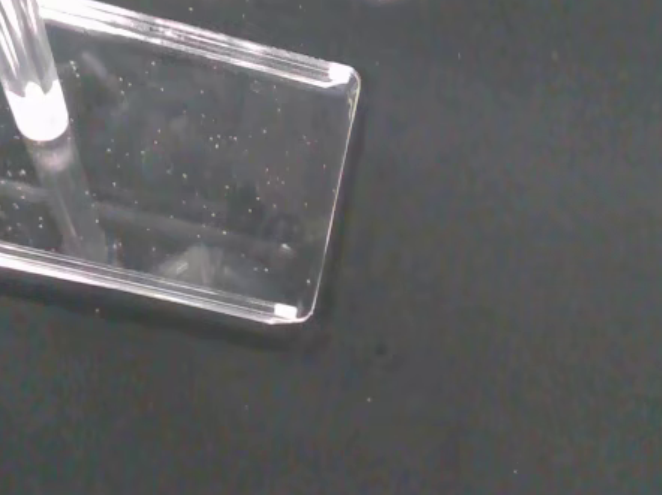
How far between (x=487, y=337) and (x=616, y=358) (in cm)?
4.5

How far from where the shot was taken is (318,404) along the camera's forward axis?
0.291 meters

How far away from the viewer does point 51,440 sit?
0.276 metres

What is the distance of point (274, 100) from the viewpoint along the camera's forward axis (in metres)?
0.322

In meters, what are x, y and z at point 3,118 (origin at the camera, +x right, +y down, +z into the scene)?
(-0.108, -0.043, 0.305)

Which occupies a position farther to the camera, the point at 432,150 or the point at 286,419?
the point at 432,150

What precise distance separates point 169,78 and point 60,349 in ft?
0.328

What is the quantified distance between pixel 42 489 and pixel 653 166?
236 millimetres

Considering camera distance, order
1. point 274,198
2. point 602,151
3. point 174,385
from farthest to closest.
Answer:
1. point 602,151
2. point 274,198
3. point 174,385

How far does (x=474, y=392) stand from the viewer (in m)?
0.300

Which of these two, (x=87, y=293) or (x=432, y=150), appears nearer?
(x=87, y=293)

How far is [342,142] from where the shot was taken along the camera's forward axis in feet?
1.051

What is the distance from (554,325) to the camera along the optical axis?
0.312 meters

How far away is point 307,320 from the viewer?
0.299 metres

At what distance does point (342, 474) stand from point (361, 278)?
6.4 centimetres

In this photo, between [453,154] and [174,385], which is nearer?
[174,385]

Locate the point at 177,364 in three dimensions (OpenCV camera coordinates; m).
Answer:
(-0.048, 0.037, 0.289)

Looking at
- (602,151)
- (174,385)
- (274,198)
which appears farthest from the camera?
(602,151)

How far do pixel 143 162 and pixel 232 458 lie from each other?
4.02 inches

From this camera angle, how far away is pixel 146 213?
302 millimetres

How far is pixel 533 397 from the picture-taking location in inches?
11.90

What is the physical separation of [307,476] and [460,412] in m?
0.054

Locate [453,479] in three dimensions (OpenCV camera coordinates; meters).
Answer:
(0.039, 0.073, 0.290)
